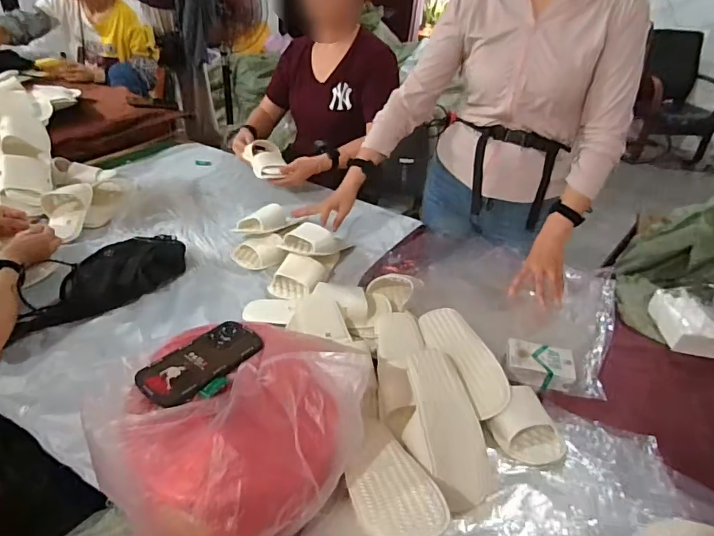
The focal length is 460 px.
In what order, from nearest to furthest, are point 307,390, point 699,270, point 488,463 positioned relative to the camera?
point 307,390, point 488,463, point 699,270

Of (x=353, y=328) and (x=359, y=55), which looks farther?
(x=359, y=55)

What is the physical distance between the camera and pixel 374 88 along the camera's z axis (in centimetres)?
149.1

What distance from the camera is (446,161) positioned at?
1212mm

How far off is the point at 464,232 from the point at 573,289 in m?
0.320

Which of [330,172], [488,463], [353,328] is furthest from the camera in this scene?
[330,172]

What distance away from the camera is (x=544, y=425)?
28.15 inches

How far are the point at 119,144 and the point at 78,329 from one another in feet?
2.985

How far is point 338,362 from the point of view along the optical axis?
583 mm

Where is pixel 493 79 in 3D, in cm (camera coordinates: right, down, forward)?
(30.4, -42.2, 105.0)

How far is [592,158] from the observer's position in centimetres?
104.9

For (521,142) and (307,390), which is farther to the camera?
(521,142)

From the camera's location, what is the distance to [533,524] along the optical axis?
561 millimetres

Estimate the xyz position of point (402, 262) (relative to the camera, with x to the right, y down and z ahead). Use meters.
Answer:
(0.112, -0.013, 1.137)

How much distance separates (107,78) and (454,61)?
4.983 feet

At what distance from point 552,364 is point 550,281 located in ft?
0.999

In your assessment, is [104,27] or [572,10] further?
[104,27]

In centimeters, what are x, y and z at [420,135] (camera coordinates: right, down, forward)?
(25.5, -54.0, 189.4)

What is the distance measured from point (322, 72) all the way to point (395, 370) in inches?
45.68

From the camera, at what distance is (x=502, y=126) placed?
1087 mm

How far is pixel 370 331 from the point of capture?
85.9 cm

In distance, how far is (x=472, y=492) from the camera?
1.985 ft

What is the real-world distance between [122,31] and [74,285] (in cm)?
154.1
